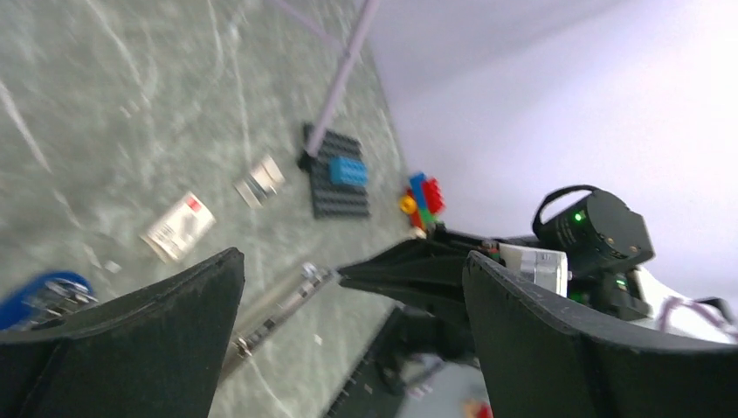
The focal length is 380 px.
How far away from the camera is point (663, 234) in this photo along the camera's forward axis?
68.8 centimetres

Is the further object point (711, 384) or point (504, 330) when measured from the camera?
point (504, 330)

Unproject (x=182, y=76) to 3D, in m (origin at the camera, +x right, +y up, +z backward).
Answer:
(-0.174, 0.124, -0.351)

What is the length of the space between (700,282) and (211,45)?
2.938ft

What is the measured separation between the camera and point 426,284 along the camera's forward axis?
0.995ft

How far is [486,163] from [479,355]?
2.223 feet

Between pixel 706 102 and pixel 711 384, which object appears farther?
pixel 706 102

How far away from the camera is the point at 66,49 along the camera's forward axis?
10.58 inches

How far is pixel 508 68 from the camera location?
68.5 cm

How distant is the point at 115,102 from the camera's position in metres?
0.291

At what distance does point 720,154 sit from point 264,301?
75.8cm

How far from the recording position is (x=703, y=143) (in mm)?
627

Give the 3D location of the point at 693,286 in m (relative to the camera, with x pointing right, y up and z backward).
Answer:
(0.611, -0.146, -0.704)

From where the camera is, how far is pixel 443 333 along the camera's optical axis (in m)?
0.563

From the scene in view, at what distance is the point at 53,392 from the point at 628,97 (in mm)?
783

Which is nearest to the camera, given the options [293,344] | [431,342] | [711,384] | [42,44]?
[711,384]

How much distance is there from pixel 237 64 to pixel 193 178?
15.3 cm

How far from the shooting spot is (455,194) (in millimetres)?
802

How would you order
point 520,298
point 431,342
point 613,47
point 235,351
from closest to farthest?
point 520,298, point 235,351, point 431,342, point 613,47

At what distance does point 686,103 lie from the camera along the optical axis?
0.608m

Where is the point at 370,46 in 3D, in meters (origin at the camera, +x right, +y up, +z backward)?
(0.003, 0.320, -0.746)

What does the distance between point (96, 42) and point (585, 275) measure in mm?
432

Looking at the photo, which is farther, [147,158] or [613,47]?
[613,47]
